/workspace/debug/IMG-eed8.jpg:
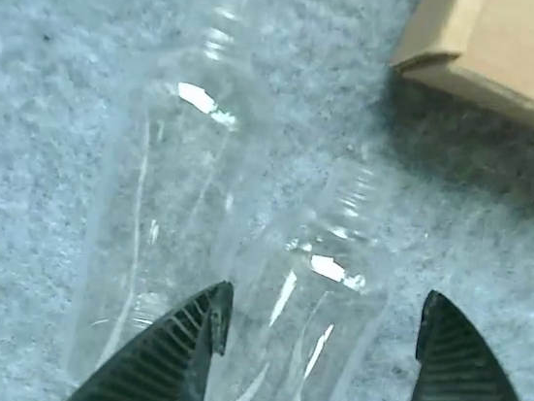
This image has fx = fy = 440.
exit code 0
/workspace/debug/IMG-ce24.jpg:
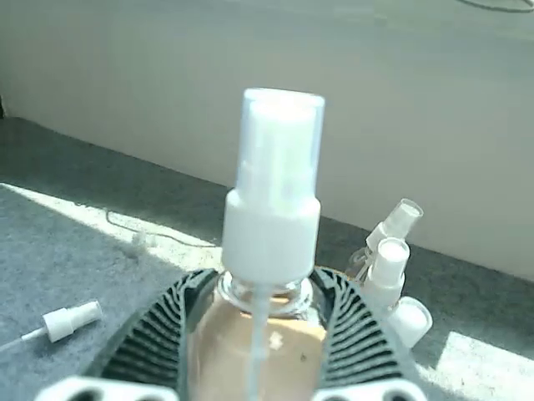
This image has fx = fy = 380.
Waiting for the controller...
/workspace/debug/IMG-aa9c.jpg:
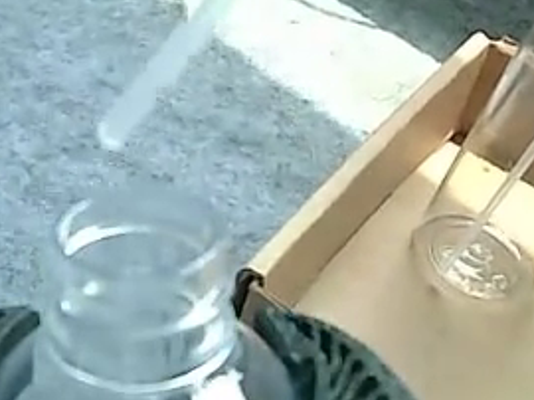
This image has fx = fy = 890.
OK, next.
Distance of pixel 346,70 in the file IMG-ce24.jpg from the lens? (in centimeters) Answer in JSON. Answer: {"result_cm": 39.8}
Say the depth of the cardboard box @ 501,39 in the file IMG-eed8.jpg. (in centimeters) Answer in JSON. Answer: {"result_cm": 8.6}
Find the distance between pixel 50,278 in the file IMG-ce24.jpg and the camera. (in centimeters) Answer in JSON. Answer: {"result_cm": 36.3}
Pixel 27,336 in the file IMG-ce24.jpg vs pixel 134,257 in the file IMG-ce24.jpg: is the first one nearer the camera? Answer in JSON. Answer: {"result": true}
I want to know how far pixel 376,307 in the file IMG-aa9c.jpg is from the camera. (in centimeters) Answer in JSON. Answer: {"result_cm": 26.7}
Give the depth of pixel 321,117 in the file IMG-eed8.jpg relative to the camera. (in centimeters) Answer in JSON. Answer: {"result_cm": 13.2}
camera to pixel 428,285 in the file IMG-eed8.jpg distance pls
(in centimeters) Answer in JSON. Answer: {"result_cm": 14.1}
